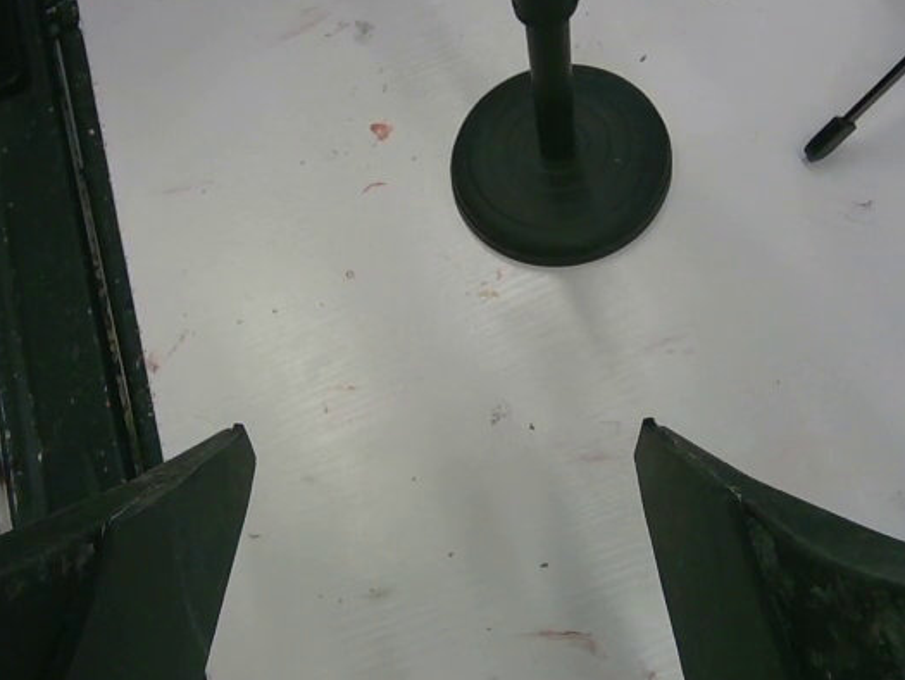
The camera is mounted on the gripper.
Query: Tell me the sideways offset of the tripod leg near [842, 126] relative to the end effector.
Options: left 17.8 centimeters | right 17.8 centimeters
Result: right 17.8 centimeters
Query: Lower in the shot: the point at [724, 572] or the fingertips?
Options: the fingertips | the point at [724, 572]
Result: the point at [724, 572]
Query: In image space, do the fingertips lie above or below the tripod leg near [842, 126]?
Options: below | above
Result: below
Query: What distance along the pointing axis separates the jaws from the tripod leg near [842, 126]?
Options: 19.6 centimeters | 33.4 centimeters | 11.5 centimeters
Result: 19.6 centimeters
